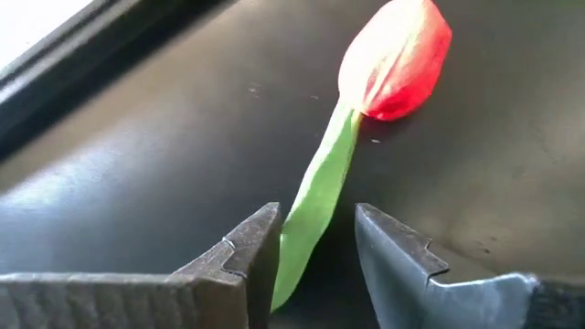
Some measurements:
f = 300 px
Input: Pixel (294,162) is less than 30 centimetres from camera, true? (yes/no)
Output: Yes
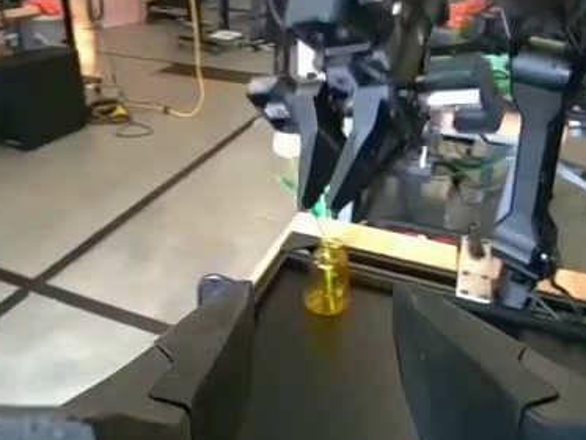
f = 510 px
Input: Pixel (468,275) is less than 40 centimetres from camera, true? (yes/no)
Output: No
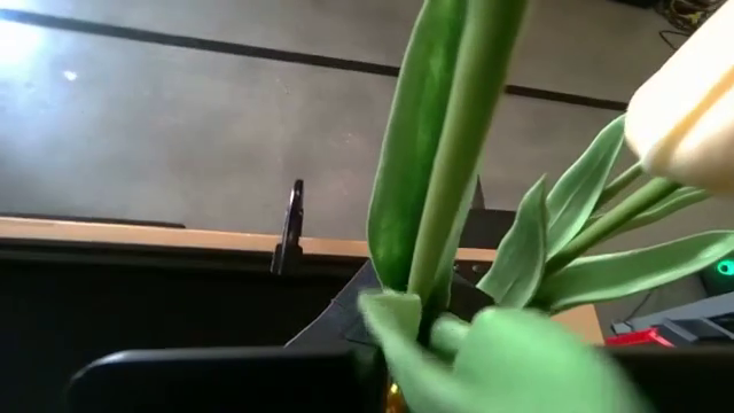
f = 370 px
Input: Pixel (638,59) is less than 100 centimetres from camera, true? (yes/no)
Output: No
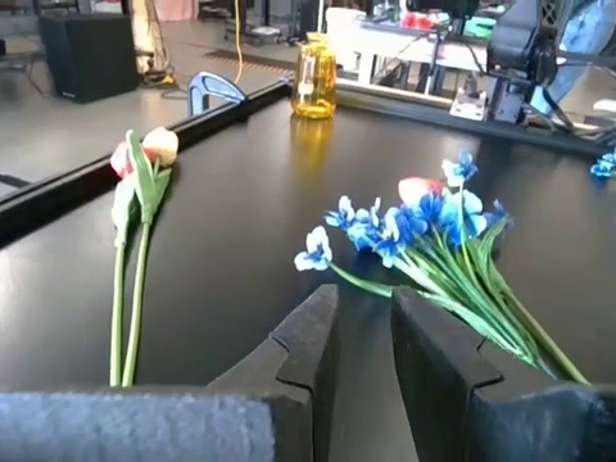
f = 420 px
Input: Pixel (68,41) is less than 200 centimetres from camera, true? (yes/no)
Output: No
